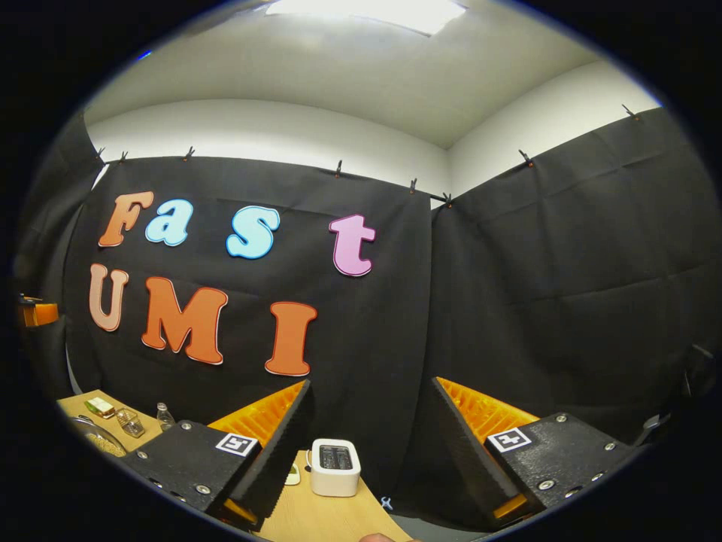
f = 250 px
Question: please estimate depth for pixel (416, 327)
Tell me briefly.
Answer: From where the picture was taken, pixel (416, 327) is about 90.3 cm away.

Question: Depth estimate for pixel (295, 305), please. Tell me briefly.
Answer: The camera is separated from pixel (295, 305) by 80.4 cm.

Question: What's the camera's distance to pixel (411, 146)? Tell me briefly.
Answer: Pixel (411, 146) appears at a camera distance of 188.2 cm.

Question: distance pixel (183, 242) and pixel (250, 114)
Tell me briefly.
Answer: Straight-line distance, pixel (183, 242) to pixel (250, 114): 151.9 cm.

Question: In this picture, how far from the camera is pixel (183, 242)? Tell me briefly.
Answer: The distance from the camera to pixel (183, 242) is 71.5 cm.

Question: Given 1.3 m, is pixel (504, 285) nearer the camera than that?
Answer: Yes.

